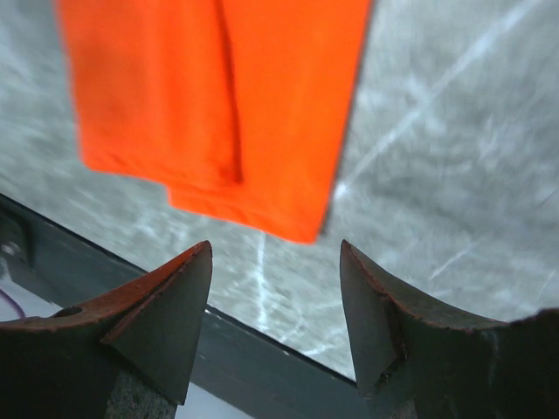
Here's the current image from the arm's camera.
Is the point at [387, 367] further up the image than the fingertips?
No.
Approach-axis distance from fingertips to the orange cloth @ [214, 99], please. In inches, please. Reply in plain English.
Ignoring sideways offset, the orange cloth @ [214, 99] is ahead of the fingertips along the gripper's pointing direction by 3.7 inches.
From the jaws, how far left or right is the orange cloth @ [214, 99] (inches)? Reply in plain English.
The TCP must translate sideways to align with the orange cloth @ [214, 99], by 1.5 inches to the left.
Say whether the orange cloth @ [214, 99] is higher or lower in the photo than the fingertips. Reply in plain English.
In the photo, the orange cloth @ [214, 99] appears higher than the fingertips.
